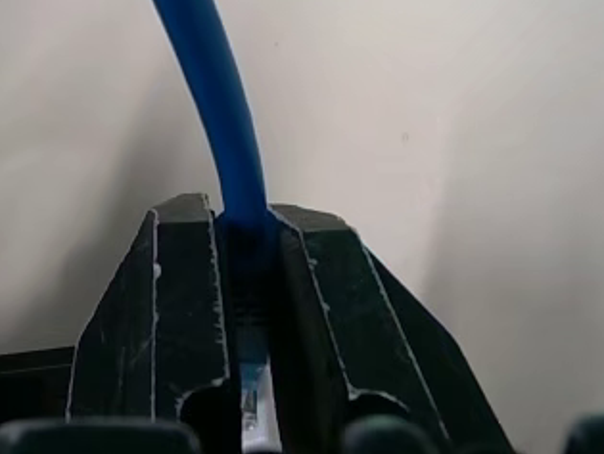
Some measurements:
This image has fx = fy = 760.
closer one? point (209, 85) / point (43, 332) point (209, 85)
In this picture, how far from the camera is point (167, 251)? around 3.1 inches
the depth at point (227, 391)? around 2.6 inches
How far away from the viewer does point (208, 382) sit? around 2.6 inches
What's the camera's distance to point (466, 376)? around 2.9 inches
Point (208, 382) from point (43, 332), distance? around 5.1 inches
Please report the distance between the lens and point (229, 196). around 3.5 inches
